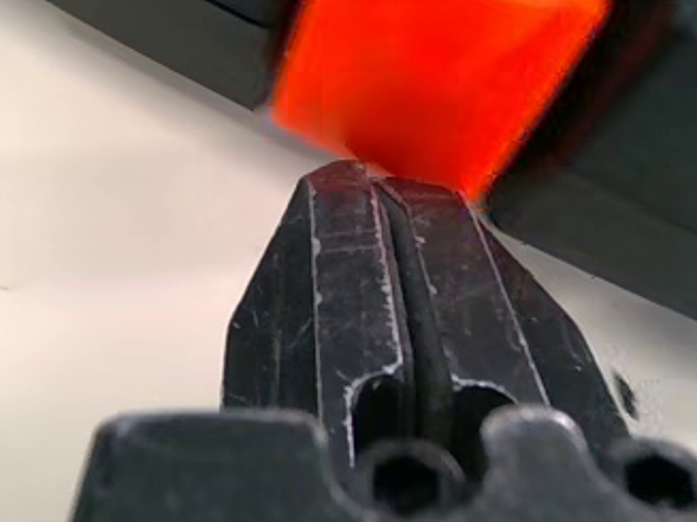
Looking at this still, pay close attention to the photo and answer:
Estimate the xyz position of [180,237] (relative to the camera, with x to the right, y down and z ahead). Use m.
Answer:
(-0.023, -0.003, 0.115)

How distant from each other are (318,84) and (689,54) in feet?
0.144

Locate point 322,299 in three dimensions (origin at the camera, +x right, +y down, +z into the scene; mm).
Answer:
(-2, 3, 69)

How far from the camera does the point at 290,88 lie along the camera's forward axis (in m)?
0.110

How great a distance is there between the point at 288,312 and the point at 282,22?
4.9 cm

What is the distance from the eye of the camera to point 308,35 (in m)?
0.099

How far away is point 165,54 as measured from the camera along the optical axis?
0.404 feet

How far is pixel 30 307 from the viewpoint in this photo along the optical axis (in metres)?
0.108

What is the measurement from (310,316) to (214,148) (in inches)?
2.37

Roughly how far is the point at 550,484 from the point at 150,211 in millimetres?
79

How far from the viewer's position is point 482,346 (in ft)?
0.217

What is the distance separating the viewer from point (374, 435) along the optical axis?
64 millimetres

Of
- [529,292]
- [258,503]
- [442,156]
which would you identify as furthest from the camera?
[442,156]

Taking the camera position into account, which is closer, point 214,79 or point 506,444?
point 506,444

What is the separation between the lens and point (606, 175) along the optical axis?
10.0 cm

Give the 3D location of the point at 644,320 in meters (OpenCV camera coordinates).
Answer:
(0.045, 0.009, 0.132)

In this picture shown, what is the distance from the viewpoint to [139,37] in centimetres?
12.2

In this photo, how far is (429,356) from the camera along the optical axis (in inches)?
2.61

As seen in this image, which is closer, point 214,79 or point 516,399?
point 516,399

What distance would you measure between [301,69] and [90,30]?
4.2cm

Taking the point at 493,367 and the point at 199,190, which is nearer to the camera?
the point at 493,367

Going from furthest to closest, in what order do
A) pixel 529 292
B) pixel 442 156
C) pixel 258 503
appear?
pixel 442 156
pixel 529 292
pixel 258 503

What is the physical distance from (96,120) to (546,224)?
65mm
